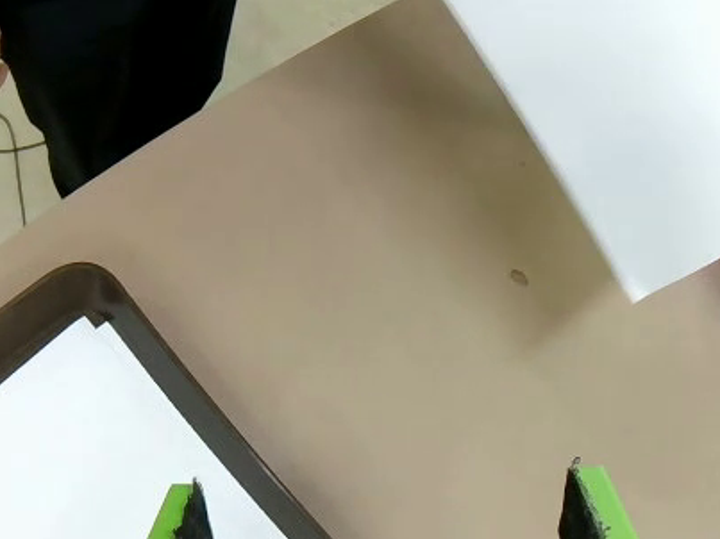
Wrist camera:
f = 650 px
Is the spot at pixel [265, 377] in excess of 20 centimeters from the lens? -> yes
Which sits closer to the camera, the spot at pixel [447, 215] or the spot at pixel [227, 536], in this frame? -> the spot at pixel [227, 536]
Give me the depth of the spot at pixel [270, 18]. -> 158.4 centimeters
Determine the additional camera distance of the spot at pixel [47, 100] over the spot at pixel [704, 339]. -> 15.1 centimeters
What is the Euclidean distance between the spot at pixel [270, 18] and the spot at pixel [704, 339]? -> 139.7 centimeters
How far off is the spot at pixel [345, 432] from the spot at pixel [47, 100]? -> 51.9 centimeters
how far away is the spot at pixel [345, 432] from the camera in this shot -> 40.3 centimeters
How far is the spot at pixel [227, 536] away from the spot at pixel [447, 215]? -> 27.1 centimeters
